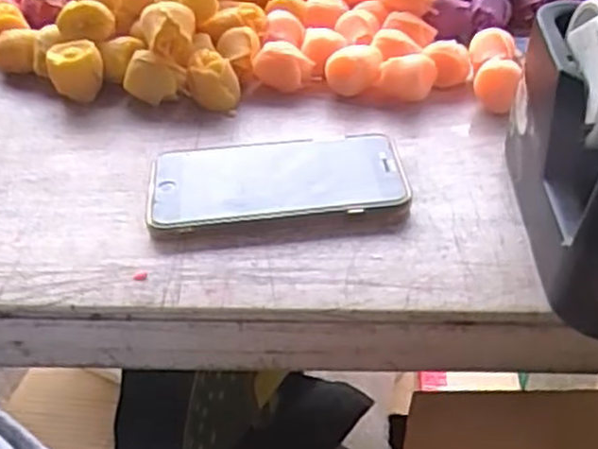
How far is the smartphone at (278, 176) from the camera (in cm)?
46.8
